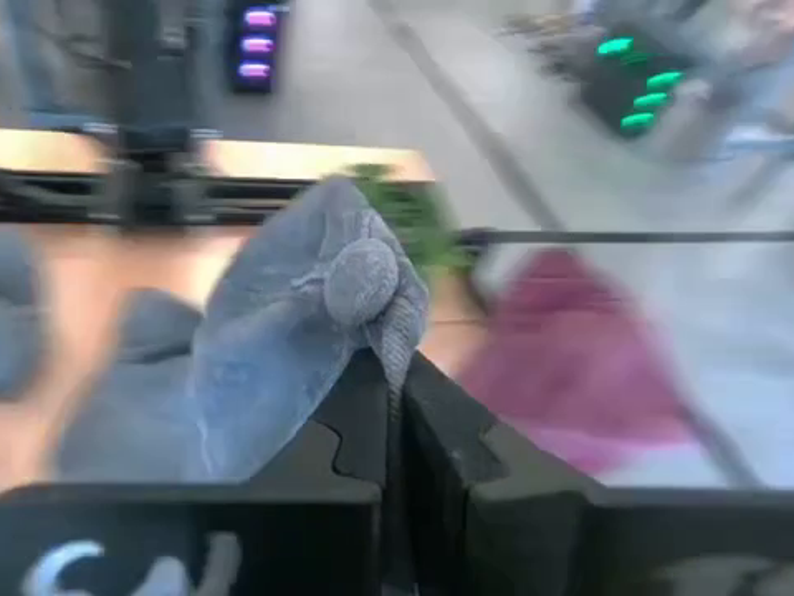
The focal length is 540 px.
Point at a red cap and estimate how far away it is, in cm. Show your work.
Position in the image: (578, 358)
Endpoints: (497, 303), (676, 443)
Apparent size = sqrt((676 - 497)**2 + (443 - 303)**2) = 227 px
Actual size ~ 16.1 cm
Distance = focal length * actual size / apparent size = 540 * 16.1 / 227 = 38.3 cm
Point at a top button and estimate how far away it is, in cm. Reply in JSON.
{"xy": [363, 283], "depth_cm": 10.5}
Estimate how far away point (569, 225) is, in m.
2.498
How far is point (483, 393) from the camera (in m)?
0.458
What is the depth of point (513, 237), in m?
2.349
